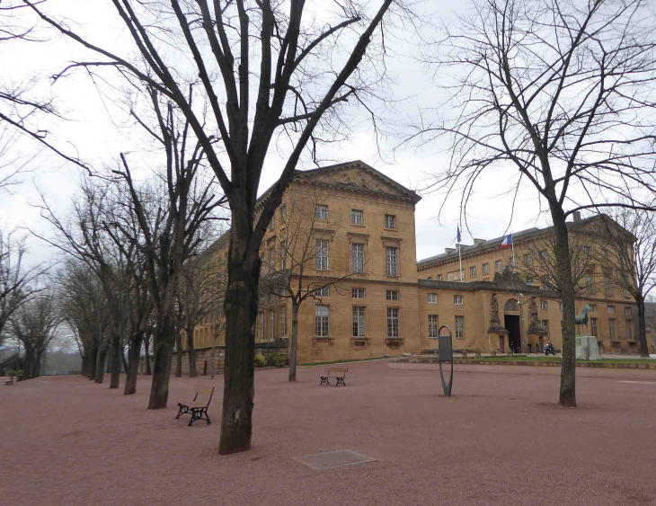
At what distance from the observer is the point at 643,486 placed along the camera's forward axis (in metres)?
5.09

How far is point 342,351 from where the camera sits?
4162 centimetres

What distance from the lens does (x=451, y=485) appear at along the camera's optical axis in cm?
521

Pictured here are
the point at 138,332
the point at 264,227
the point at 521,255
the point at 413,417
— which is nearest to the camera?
the point at 264,227

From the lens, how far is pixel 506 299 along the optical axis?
49.8m

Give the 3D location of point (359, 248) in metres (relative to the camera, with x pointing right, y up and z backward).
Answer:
(2.89, 0.42, -45.25)

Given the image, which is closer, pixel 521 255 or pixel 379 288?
pixel 379 288

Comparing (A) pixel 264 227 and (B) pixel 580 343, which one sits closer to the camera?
(A) pixel 264 227

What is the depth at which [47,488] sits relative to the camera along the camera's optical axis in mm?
5836

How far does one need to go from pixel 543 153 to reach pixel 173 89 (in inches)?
329

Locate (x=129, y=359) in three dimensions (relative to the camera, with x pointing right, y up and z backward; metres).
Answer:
(-7.93, -4.24, -19.41)

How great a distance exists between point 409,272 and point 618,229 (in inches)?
1175

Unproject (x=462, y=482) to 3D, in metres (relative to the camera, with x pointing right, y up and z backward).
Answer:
(1.48, -2.52, -5.33)

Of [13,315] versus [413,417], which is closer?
[413,417]

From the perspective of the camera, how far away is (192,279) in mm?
30781

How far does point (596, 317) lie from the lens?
189 feet

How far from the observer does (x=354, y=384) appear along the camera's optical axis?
2108cm

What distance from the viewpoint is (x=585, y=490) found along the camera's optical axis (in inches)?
197

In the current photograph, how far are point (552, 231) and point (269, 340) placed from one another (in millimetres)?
25540

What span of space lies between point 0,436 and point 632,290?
36.9 m

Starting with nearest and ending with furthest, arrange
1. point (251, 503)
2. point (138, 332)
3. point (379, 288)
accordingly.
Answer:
point (251, 503) < point (138, 332) < point (379, 288)

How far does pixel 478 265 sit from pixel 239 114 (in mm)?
61893

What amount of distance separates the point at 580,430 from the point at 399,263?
126ft
